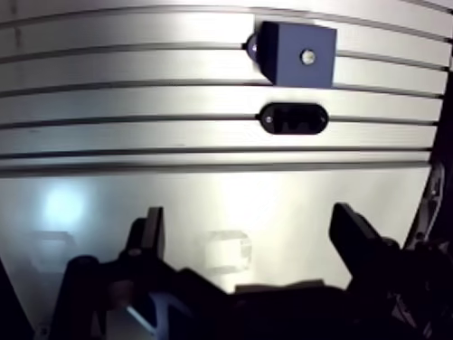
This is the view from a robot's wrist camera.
To get rid of the part of the smooth metal plate at pixel (x=124, y=199) with a single half-width crop, which side should I cut away, right or left?
=> Left
Panning which way, right or left, would be sensible if you want the blue cube-shaped block at pixel (x=297, y=55) centred in the shot?
=> Right
Which vertical rule-of-thirds line is the smooth metal plate at pixel (x=124, y=199) farther from: left or right?
=> Right
In a selfie-style mirrored version of this photo, is the blue cube-shaped block at pixel (x=297, y=55) on the left side?
=> Yes
